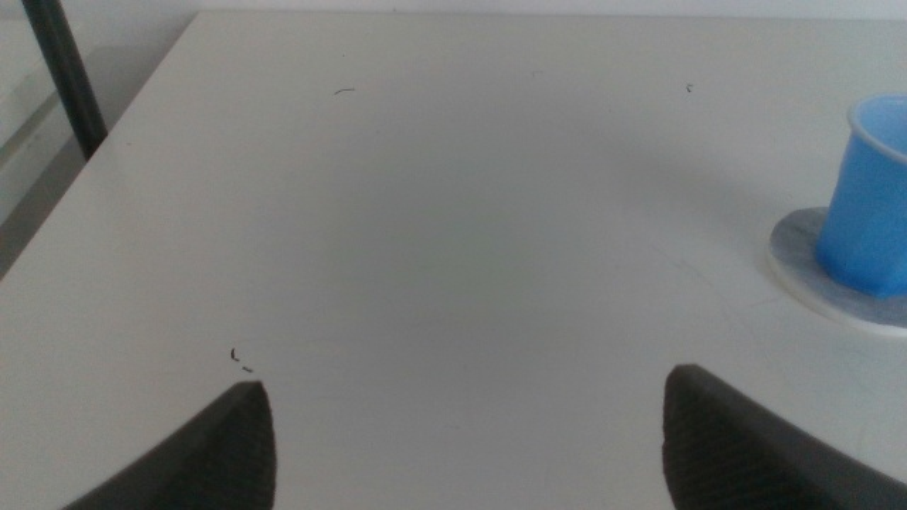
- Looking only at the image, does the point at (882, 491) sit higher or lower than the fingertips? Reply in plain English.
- The point at (882, 491) is lower in the image.
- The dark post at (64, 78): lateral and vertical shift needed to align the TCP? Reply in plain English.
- Approximately 23.2 centimeters to the left and 3.4 centimeters up.
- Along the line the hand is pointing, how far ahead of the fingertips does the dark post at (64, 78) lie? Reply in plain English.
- 29.1 centimeters or so.
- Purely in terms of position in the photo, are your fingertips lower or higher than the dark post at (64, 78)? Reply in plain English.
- The fingertips are lower in the photo.
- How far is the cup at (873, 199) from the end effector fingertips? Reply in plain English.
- The gap is 24.6 centimeters.
